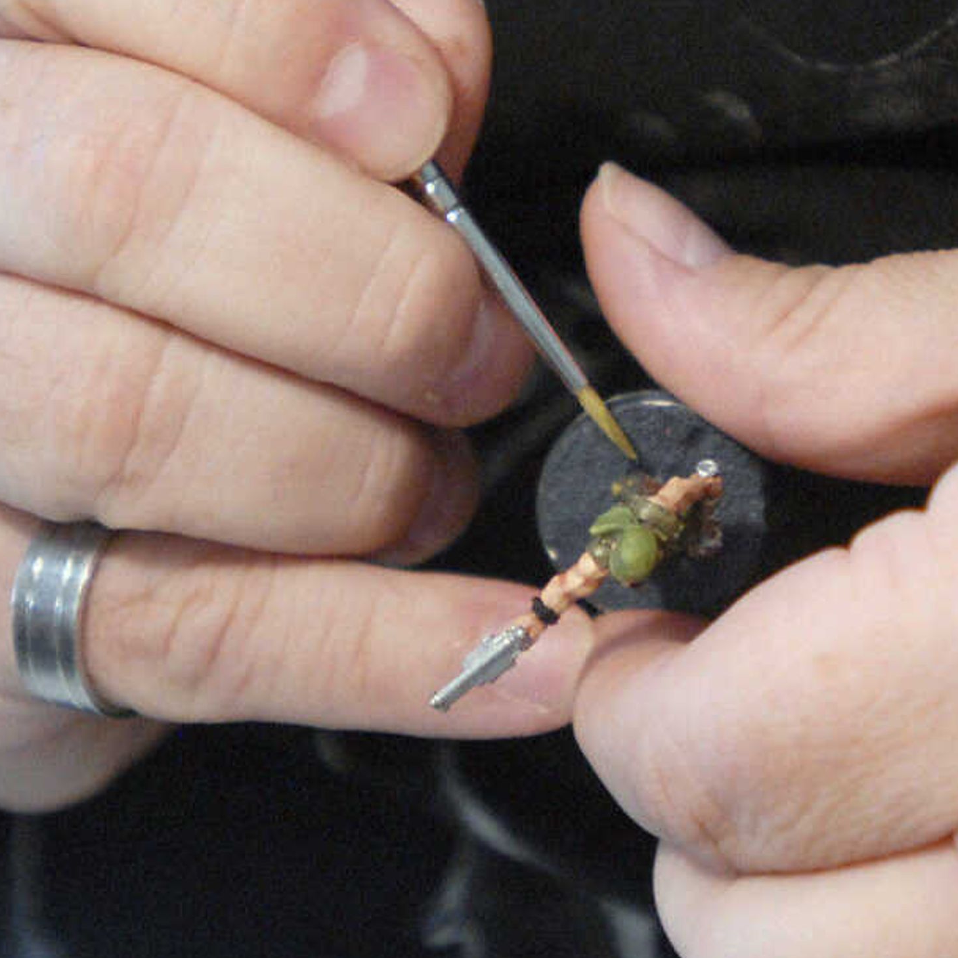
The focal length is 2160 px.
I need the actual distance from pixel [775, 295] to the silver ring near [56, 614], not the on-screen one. In the real scene, pixel [775, 295] and the silver ring near [56, 614] are separated by 0.090m, point to point.
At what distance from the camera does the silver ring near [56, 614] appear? The silver ring near [56, 614] is at a depth of 0.244m.
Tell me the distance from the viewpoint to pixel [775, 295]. Pixel [775, 295] has a depth from the camera of 0.219m.
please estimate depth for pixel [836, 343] In camera coordinates, pixel [836, 343] has a depth of 0.214m.
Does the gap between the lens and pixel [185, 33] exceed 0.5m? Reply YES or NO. NO.
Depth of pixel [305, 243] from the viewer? The depth of pixel [305, 243] is 0.217m.
